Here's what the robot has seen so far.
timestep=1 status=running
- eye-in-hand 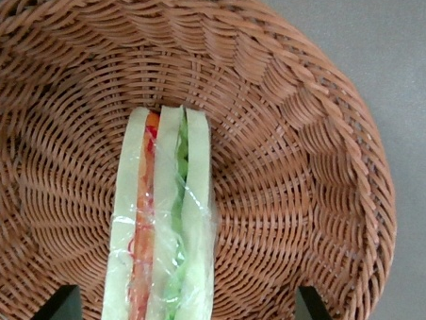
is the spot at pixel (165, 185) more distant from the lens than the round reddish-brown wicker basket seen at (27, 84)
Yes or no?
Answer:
no
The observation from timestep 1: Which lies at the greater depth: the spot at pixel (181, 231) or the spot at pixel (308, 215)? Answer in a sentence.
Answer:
The spot at pixel (308, 215) is more distant.
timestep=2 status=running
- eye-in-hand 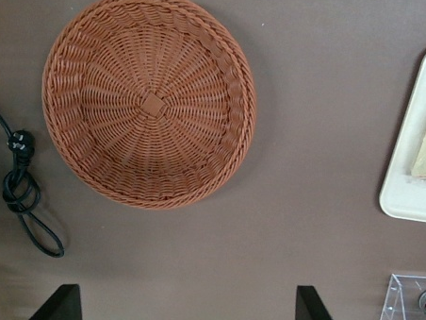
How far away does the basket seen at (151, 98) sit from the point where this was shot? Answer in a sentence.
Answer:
It's roughly 52.7 cm from the lens.
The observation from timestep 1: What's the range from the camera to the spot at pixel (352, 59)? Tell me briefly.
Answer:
22.3 cm or so.
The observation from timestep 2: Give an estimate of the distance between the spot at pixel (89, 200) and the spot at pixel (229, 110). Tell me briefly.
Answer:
~27.7 cm
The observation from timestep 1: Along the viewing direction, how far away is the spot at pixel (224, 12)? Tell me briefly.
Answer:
Estimated at 17.2 cm.
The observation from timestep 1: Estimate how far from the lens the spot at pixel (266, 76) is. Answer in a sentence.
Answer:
I'd estimate 20.6 cm.
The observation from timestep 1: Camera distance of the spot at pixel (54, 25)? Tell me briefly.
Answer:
19.6 cm.
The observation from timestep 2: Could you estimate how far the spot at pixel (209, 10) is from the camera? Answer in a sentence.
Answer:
The camera is 50.5 cm from the spot at pixel (209, 10).
